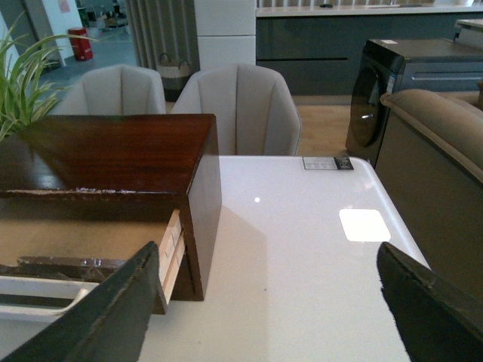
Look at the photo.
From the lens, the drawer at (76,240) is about 40.5 centimeters away.
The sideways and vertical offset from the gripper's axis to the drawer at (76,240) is 23.3 centimeters left and 19.9 centimeters down.
